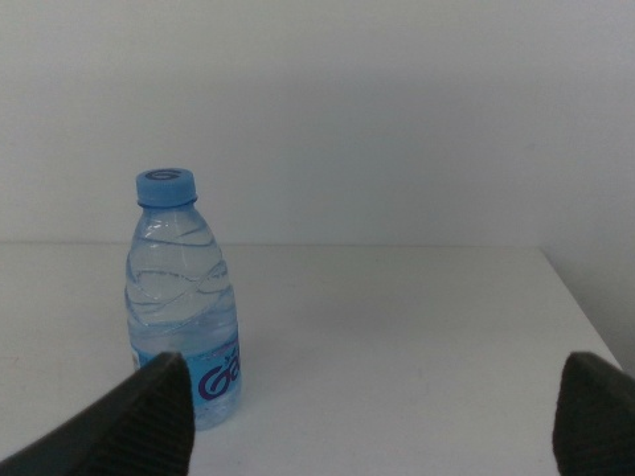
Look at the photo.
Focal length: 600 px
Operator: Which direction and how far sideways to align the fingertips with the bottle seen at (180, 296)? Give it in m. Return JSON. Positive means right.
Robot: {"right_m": -0.100}
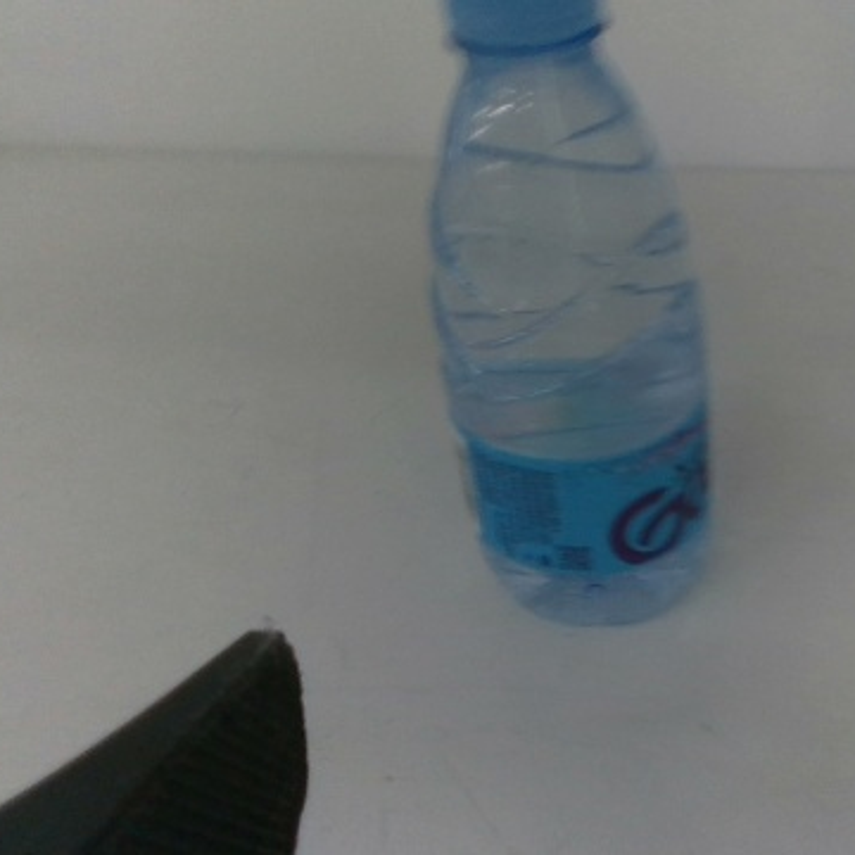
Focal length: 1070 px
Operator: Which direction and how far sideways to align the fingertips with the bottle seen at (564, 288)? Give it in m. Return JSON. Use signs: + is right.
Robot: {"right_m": -0.008}
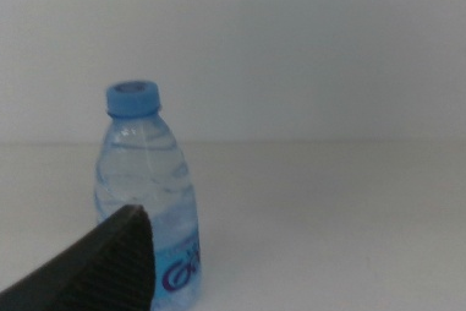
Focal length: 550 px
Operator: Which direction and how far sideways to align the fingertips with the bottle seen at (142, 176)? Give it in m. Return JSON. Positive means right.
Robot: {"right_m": -0.100}
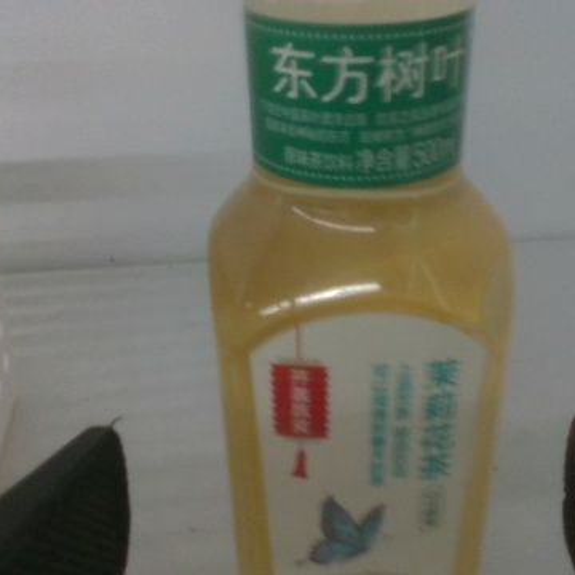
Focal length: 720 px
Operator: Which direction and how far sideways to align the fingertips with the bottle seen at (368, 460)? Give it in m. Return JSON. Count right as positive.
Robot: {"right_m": 0.004}
